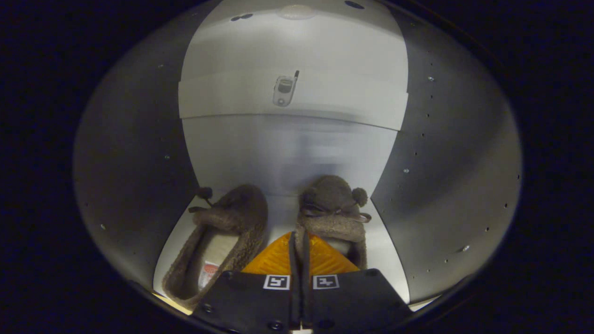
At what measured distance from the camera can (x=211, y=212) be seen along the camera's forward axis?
0.412 ft

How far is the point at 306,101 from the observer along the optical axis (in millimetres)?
181

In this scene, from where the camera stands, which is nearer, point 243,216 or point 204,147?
point 243,216

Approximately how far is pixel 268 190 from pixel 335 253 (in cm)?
18.8

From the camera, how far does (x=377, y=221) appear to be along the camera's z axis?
0.725 ft

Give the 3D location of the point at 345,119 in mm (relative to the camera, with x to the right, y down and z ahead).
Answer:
(66, -75, 194)

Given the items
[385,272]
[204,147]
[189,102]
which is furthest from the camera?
[204,147]

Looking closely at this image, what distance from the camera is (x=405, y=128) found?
183 mm

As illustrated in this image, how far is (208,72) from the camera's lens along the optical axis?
14.6 cm

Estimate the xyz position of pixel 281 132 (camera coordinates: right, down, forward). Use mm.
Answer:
(-21, -54, 204)

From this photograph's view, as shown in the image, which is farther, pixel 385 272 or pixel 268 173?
pixel 268 173

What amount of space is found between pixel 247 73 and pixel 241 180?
19.2 centimetres

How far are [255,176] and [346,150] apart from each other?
0.496 feet

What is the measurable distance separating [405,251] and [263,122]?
28.3cm

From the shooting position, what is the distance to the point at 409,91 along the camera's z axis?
0.518 ft

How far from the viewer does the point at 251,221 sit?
0.146 metres

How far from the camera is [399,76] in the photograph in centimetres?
15.0

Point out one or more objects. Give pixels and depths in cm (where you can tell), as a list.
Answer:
- shoe cabinet (448, 153)
- phone (284, 90): 17.3 cm
